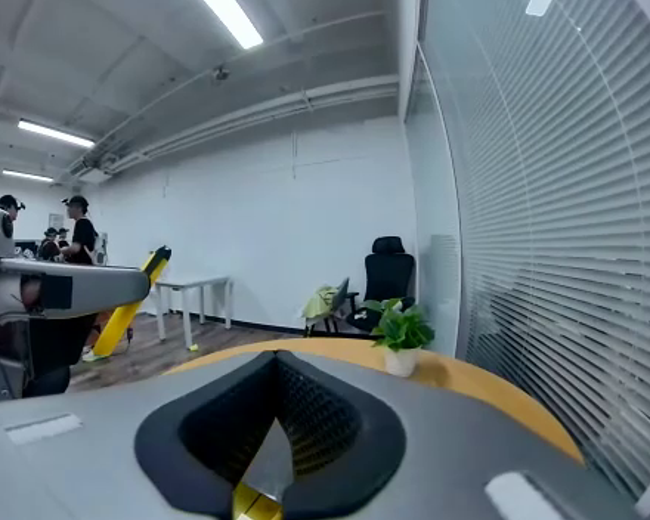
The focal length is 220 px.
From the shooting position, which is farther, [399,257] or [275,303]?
[275,303]

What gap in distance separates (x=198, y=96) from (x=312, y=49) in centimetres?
183.4

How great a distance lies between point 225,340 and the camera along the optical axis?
2.466 meters

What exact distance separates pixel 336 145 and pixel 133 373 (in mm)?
3255

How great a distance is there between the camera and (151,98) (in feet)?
7.875

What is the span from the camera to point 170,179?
3.114 m

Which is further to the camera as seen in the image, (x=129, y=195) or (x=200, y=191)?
(x=129, y=195)

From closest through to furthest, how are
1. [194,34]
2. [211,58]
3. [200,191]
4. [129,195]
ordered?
[194,34]
[211,58]
[200,191]
[129,195]

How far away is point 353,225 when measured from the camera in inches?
101.84

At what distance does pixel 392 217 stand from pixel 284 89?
2.188 m

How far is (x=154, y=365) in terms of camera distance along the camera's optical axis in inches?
64.18

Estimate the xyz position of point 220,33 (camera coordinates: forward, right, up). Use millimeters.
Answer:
(1683, -1118, 2722)

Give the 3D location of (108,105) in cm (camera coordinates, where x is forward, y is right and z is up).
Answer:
(195.5, -329.2, 239.4)

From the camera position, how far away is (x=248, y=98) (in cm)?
255.8

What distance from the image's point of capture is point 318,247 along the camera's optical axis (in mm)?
2699

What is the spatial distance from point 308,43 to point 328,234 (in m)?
2.318

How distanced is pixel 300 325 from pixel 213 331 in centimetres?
116.6

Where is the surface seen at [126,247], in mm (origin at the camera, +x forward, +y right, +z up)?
(3398, -3954, 160)

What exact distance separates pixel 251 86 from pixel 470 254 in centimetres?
329.6

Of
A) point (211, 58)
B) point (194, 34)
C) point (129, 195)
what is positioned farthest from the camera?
point (129, 195)

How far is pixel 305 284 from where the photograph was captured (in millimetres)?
2766

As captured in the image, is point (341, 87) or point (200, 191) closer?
point (341, 87)

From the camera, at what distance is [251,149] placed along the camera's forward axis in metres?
2.801
